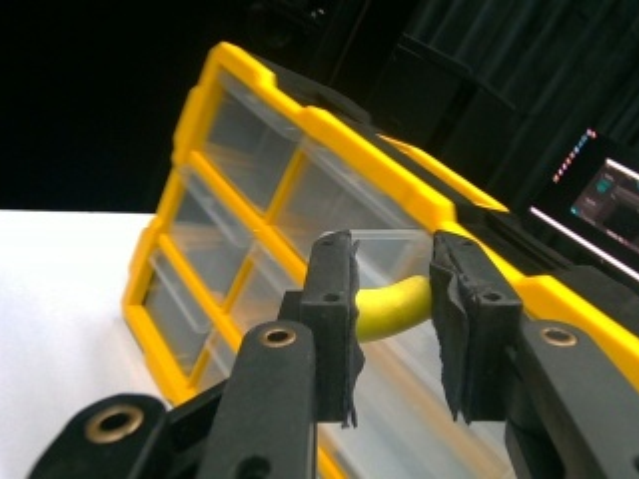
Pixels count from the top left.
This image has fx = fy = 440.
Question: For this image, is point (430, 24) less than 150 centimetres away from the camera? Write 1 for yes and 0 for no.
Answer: 0

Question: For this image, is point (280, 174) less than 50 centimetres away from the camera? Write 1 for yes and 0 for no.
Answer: 1

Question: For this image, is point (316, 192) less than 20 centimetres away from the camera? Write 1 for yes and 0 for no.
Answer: 0

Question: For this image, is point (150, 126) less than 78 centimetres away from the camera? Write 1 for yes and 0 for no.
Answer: 0

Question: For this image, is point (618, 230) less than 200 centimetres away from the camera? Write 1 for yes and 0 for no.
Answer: 1

